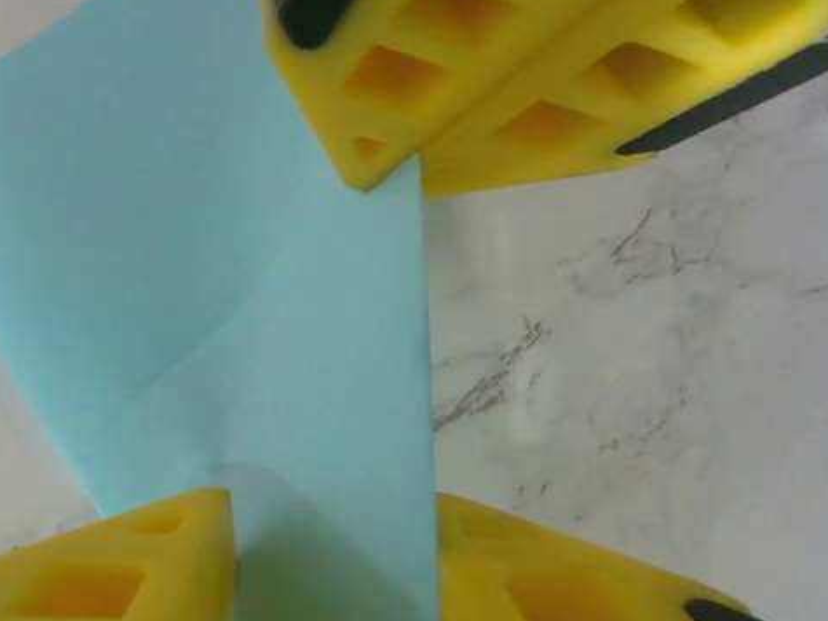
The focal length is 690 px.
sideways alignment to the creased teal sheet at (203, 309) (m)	left: 0.02
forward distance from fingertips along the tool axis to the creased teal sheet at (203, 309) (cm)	4
